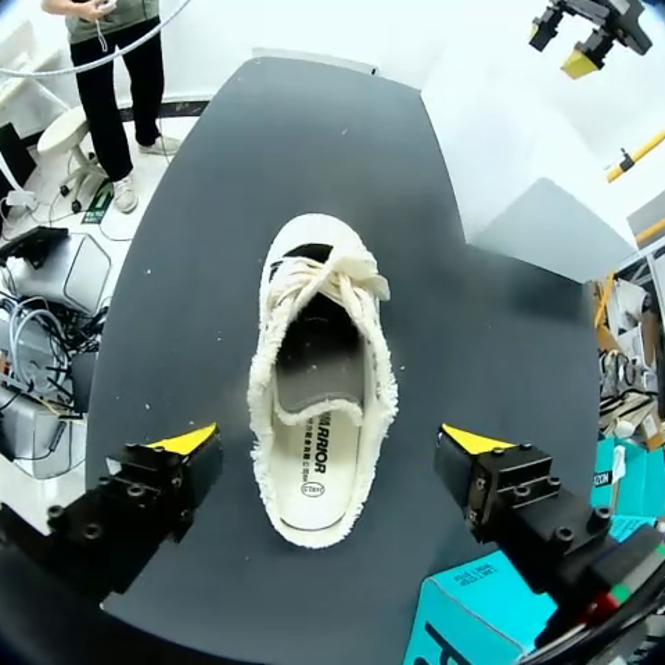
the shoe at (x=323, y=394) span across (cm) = 7.2
